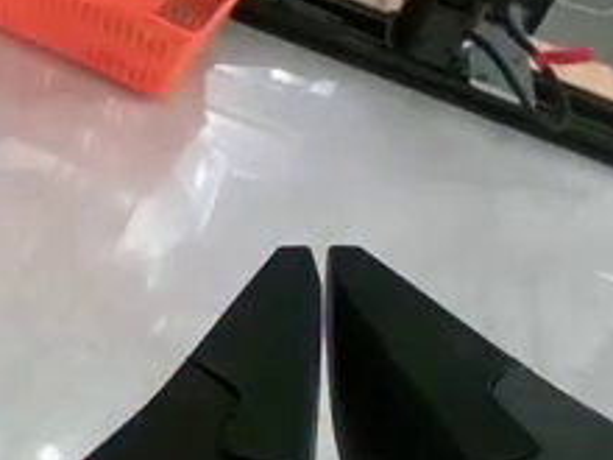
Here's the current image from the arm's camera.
estimated depth of pixel (541, 204) (mm): 575
pixel (497, 361) camera range (mm): 78
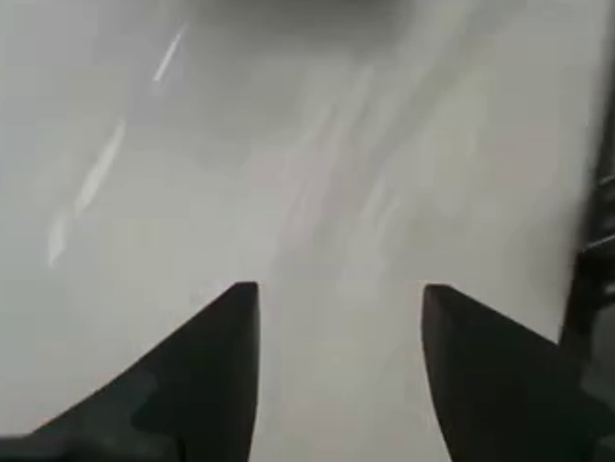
estimated depth of pixel (583, 60) (mm): 413
pixel (364, 328) camera range (mm): 304
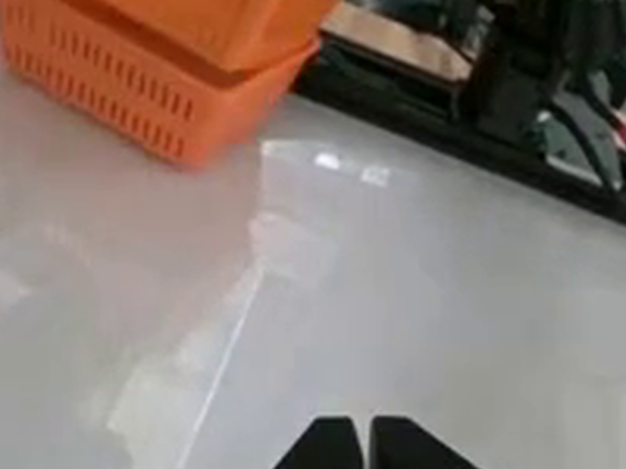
estimated depth of pixel (348, 273) (mm): 495
pixel (505, 76) camera range (mm): 619
